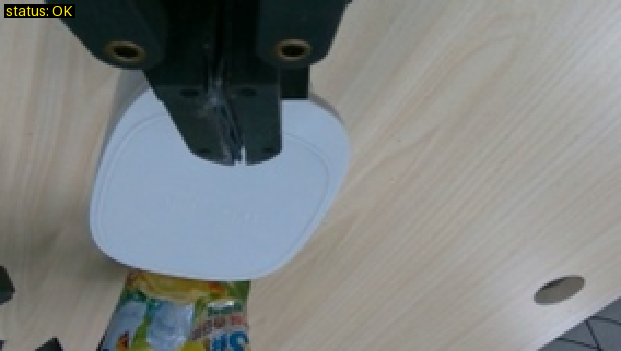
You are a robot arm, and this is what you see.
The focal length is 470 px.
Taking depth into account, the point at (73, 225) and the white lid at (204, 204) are 201 mm apart.
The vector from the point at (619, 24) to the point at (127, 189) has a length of 280 mm.
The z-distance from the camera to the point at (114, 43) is 68 mm.
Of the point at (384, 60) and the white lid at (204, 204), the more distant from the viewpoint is the point at (384, 60).
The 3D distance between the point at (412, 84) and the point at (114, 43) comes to 226 mm.
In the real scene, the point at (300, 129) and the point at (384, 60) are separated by 151 mm, point to point.
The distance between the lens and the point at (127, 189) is 134 mm.
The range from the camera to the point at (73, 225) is 305 mm.
